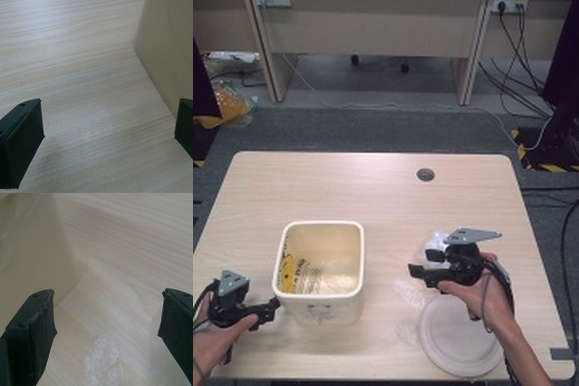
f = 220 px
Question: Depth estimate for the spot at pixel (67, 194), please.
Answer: 38.7 cm

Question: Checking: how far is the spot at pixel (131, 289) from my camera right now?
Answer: 23.6 cm

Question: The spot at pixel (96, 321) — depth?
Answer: 22.3 cm

